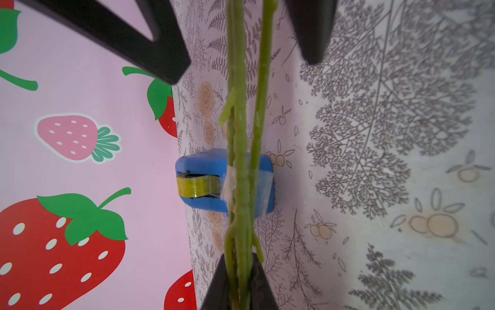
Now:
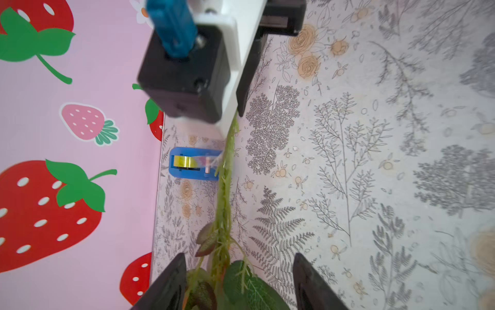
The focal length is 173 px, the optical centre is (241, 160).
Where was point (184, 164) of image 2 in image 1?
[194, 191]
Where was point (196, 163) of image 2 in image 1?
[212, 187]
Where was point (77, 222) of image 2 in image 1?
[98, 258]
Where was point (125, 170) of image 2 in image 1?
[140, 186]
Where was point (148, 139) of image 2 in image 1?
[161, 139]
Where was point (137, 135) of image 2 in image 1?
[145, 137]
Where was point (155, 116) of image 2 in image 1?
[164, 106]
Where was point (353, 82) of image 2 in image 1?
out of view
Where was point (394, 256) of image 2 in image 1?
out of view
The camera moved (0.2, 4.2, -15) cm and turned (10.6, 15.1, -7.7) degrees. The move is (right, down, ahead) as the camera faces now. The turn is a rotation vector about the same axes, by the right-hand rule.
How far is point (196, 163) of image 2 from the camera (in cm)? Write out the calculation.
In image 1: (212, 187)
Lens distortion: small
Without the rotation = (212, 187) rotated by (-10.6, -15.1, 7.7) degrees = (153, 217)
Shift in y = 217 - 163 = 54 px
Pixels from centre = 217 - 160 = 57 px
Depth = (focal length × move down - pixels from centre × move ahead) / shift = (173 × 4.2 - 57 × (-15)) / 54 = (726.6 - (-855)) / 54 = 1581.6 / 54 = 29.3 cm
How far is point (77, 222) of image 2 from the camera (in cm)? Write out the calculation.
In image 1: (98, 258)
Lens distortion: small, but non-square pixels can throw off triangulation
Depth by eye ≈ 32.6 cm
